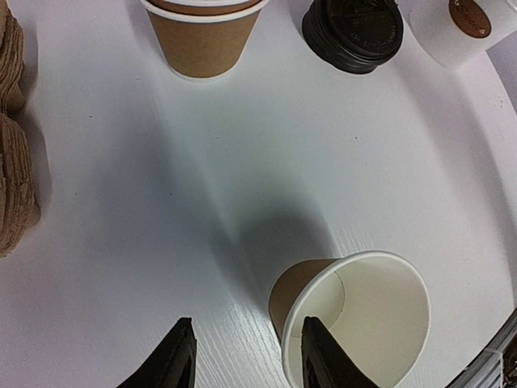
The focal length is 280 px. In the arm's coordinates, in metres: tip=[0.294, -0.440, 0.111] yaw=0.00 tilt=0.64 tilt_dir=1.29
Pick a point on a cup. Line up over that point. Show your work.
Cup: pixel (368, 297)
Where the gripper would land: (221, 284)
Gap right in the picture ≈ 0.098 m
Gap up in the picture ≈ -0.008 m
Picture right, in the arm's axes = (cos(yaw), sin(yaw)) = (cos(0.00), sin(0.00)) = (1.000, 0.000)
Picture up, in the arm's axes = (-sin(yaw), cos(yaw)) = (0.000, 1.000)
Move = gap right × picture right + gap up × picture up = 0.098 × (1.000, 0.000) + (-0.008) × (0.000, 1.000) = (0.098, -0.008) m
New position = tip + move = (0.294, -0.440) + (0.098, -0.008) = (0.392, -0.448) m
Distance to move = √(0.098² + (-0.008)²) = 0.098 m
Lined up before moving (within 0.02 m)? 0.098 ≥ 0.02, so no
